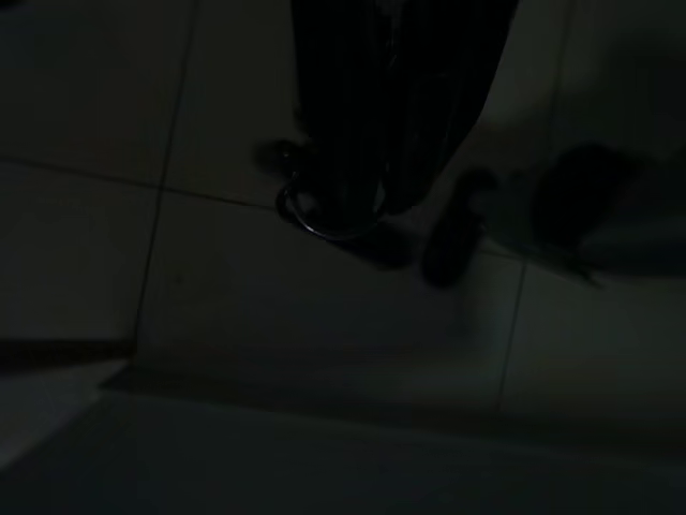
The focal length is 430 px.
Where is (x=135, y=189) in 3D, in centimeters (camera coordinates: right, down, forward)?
(-30.4, -11.1, 61.9)

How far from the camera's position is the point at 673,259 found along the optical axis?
257mm

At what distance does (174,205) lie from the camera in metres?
0.626

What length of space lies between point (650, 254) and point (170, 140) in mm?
595

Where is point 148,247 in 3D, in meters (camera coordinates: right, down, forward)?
(-0.288, -0.026, 0.627)

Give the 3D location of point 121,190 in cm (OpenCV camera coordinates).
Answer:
(-32.3, -10.9, 61.7)

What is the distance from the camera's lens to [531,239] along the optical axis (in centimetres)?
35.1

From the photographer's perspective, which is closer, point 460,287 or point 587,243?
point 587,243

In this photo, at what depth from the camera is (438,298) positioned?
0.669 meters

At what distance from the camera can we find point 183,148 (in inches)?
24.44

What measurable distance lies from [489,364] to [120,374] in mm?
566

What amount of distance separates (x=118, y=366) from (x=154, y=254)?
0.580ft

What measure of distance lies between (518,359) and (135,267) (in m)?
0.619

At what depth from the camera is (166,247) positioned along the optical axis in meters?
0.629

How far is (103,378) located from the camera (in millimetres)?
628

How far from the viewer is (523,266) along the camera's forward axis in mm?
678

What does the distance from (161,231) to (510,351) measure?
1.901 ft

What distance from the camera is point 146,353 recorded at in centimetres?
63.6

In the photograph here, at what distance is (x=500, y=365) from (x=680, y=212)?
49.4 cm

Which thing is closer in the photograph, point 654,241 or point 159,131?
point 654,241

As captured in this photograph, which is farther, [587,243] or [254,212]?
[254,212]
